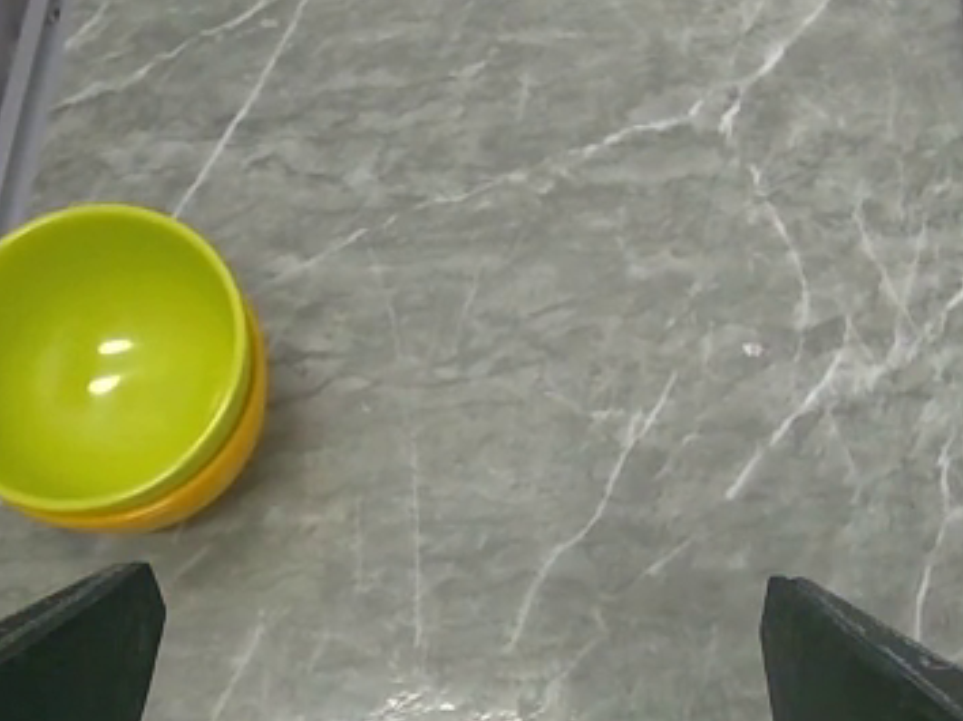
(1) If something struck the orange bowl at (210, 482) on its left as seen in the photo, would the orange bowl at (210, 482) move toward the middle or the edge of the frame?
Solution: the middle
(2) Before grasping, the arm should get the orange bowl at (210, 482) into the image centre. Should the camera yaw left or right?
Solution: left
